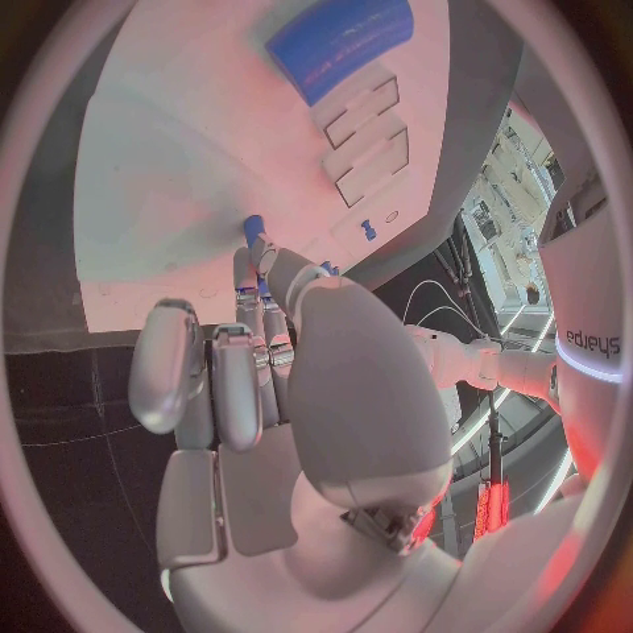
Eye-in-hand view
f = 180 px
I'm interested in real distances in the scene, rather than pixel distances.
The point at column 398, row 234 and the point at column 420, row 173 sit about 14.4 cm from each other.
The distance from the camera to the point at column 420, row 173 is 16.6 cm.
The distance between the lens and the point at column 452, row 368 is 32.5 cm.
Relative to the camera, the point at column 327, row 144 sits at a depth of 10.6 cm.
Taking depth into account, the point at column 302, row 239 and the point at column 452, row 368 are 39.6 cm apart.
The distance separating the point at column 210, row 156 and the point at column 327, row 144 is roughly 8.0 cm.
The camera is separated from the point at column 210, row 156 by 7.8 cm.
